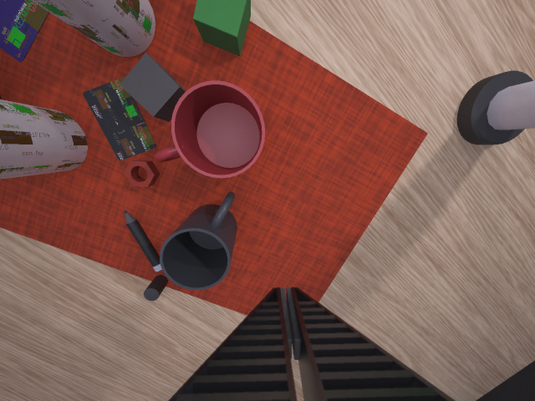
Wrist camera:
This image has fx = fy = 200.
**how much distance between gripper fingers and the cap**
About 26 centimetres.

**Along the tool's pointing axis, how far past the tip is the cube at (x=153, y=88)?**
About 15 centimetres.

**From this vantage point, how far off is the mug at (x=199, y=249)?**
About 29 centimetres.

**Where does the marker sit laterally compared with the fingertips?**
18 centimetres left.

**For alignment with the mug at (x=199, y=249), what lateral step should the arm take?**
10 centimetres left.

